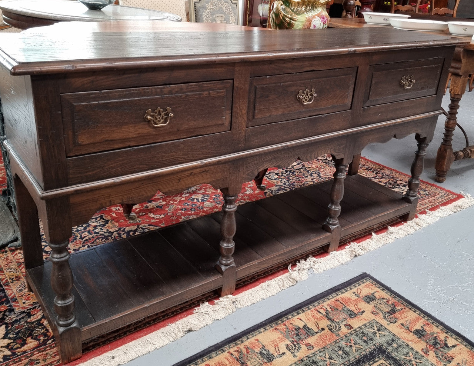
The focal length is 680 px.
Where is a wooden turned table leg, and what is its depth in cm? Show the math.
Location: (64, 303)
Edge pixels: (59, 243), (70, 360)
Span in the image = √((70 - 59)² + (360 - 243)²) = 118 px
Real span ≈ 38.1 cm
Depth = focal length × real span / span in the image = 680 × 38.1 / 118 = 219.6 cm
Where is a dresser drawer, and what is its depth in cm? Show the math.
Location: (132, 110)
Edge pixels: (64, 125), (230, 104)
Span in the image = √((230 - 64)² + (125 - 104)²) = 167 px
Real span ≈ 51.8 cm
Depth = focal length × real span / span in the image = 680 × 51.8 / 167 = 210.9 cm
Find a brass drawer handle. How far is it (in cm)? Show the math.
Location: (159, 116)
Edge pixels: (144, 118), (173, 115)
Span in the image = √((173 - 144)² + (118 - 115)²) = 29 px
Real span ≈ 9.0 cm
Depth = focal length × real span / span in the image = 680 × 9.0 / 29 = 211.0 cm
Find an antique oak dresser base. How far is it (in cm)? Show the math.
Location: (200, 238)
Edge pixels: (43, 306), (399, 195)
Span in the image = √((399 - 43)² + (306 - 195)²) = 373 px
Real span ≈ 146.4 cm
Depth = focal length × real span / span in the image = 680 × 146.4 / 373 = 266.9 cm
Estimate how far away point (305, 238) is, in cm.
284.6
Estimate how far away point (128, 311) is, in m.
2.329
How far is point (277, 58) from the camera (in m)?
2.308
